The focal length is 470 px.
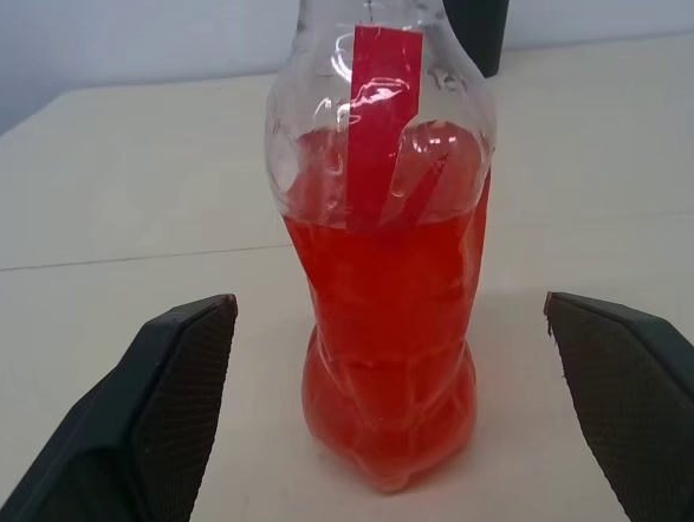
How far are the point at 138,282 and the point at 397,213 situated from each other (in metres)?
0.20

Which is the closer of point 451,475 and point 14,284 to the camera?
point 451,475

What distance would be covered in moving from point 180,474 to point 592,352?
0.240 feet

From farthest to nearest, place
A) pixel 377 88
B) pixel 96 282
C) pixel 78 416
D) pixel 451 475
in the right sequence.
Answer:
pixel 96 282, pixel 451 475, pixel 377 88, pixel 78 416

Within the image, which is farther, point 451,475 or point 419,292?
point 451,475

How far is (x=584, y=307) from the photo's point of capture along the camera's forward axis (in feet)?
0.29

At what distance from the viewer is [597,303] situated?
0.291 feet

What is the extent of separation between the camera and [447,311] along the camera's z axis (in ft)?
0.36

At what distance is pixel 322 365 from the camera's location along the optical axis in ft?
0.44

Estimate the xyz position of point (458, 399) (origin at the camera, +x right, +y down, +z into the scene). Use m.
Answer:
(0.032, 0.040, 0.135)

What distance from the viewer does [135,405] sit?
61 millimetres

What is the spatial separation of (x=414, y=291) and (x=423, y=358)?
22mm

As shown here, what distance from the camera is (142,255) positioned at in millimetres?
273

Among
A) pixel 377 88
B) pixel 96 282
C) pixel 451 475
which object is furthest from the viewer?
pixel 96 282

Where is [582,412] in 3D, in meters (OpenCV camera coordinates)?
(0.045, 0.029, 0.087)

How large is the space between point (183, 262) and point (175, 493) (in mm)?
207

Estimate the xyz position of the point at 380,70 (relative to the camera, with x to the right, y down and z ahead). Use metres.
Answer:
(0.006, -0.036, 0.088)

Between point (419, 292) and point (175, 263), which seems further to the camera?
point (175, 263)

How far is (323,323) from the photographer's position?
11.4cm

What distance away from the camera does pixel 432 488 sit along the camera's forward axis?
0.14 m

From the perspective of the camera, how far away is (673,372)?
0.06 m

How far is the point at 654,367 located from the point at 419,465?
83 mm

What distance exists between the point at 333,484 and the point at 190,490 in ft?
0.28
